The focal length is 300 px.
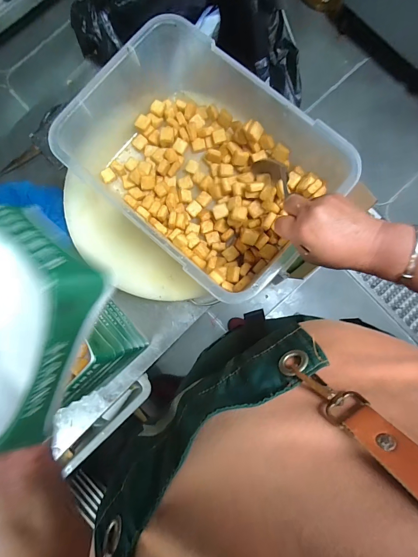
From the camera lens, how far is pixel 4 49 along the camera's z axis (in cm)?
151.9

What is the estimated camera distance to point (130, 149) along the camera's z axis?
0.589m

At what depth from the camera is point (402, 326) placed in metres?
1.312

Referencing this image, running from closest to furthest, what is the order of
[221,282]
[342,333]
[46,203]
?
1. [342,333]
2. [221,282]
3. [46,203]

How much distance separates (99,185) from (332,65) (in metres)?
1.587

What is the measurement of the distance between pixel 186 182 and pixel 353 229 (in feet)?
1.134

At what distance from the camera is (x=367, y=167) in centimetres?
153.9

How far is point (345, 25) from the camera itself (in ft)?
4.573

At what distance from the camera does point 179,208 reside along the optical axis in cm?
54.3

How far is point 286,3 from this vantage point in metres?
1.487

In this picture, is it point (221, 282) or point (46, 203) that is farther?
point (46, 203)

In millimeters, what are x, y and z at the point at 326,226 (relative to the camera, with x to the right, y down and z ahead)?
(125, -55, 315)

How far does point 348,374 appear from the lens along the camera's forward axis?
8.03 inches

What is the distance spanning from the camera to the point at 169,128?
0.557 metres

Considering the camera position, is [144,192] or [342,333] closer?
[342,333]

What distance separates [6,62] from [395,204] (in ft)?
6.765

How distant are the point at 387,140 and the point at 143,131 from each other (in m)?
1.448

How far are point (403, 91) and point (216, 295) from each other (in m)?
1.657

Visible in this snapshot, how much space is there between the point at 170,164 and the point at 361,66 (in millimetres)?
1490

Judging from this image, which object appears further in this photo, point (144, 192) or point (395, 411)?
point (144, 192)

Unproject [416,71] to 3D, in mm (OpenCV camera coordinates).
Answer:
(941, -939, 1346)

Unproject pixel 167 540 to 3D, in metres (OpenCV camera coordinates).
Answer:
(-0.026, 0.160, 0.182)

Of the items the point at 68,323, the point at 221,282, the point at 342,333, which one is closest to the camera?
the point at 68,323
